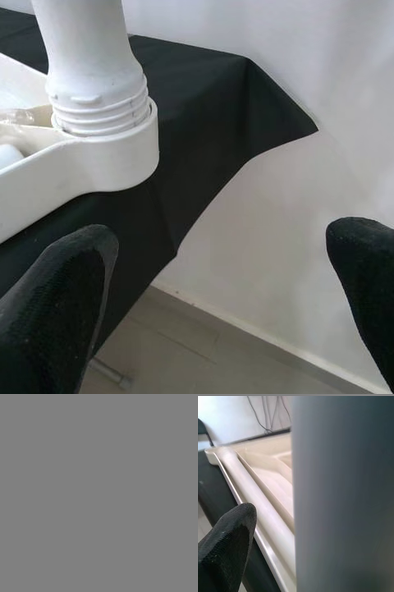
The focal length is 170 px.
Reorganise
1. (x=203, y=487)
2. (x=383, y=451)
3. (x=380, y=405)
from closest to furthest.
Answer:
1. (x=380, y=405)
2. (x=383, y=451)
3. (x=203, y=487)

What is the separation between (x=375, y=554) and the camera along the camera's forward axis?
2.75 inches

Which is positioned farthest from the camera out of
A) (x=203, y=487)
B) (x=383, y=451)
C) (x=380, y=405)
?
(x=203, y=487)

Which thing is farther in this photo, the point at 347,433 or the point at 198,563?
the point at 347,433

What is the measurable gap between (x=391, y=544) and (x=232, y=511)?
7.3cm

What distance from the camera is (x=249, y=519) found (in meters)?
0.086

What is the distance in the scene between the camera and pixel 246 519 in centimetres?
8.2

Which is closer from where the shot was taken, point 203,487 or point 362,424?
point 362,424

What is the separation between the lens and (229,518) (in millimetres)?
76

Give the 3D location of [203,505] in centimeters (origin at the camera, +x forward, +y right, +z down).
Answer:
(29.1, -16.5, 2.0)

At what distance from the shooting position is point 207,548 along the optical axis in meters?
0.060

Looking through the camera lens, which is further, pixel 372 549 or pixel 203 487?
pixel 203 487

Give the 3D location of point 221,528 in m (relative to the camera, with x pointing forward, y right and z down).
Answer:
(0.069, -0.031, 0.015)

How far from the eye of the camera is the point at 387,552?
2.72 inches

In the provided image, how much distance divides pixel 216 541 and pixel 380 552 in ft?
0.214

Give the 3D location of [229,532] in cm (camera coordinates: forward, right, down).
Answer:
(6.8, -2.8, 1.6)

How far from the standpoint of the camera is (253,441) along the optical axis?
1.529ft

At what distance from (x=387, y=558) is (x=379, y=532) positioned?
13 mm

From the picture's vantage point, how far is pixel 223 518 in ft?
0.255

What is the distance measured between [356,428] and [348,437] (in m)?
0.025

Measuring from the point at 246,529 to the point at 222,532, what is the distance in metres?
0.016

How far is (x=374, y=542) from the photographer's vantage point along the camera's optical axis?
6.8 centimetres
